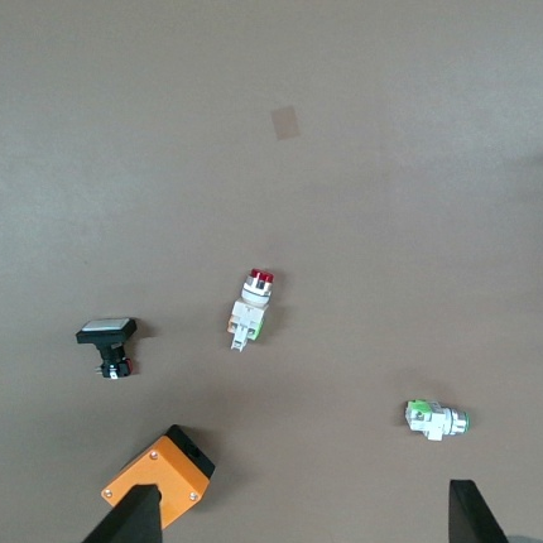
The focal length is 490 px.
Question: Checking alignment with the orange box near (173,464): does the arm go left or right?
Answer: Left

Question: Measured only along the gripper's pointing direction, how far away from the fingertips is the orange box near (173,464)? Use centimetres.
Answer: 31.4 centimeters

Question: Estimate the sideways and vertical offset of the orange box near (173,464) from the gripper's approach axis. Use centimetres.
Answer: 15.6 centimeters to the left and 12.2 centimeters down

